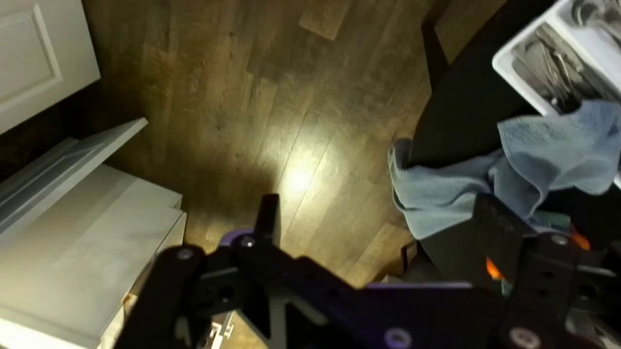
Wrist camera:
Between the point at 102,176 and the wood floor near 271,97, what's closest to the camera?
Answer: the wood floor near 271,97
Is the point at 157,55 nearer than 300 centimetres to the camera or not?
Answer: yep
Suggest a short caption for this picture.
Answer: Gripper above a wood floor and dark table
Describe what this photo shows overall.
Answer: The view looks down at a wood floor, with white cabinet-like panels on the left and a dark table on the right. A blue-grey cloth hangs over the table edge beside a white tray holding metal utensils. Black gripper parts fill much of the bottom of the picture.
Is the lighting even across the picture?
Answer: No, there is a bright glare near the middle, while other areas are quite dark.
I'd like the distance from the camera to the point at 182,225. Write numbers in words.
Answer: one hundred ninety-four centimetres
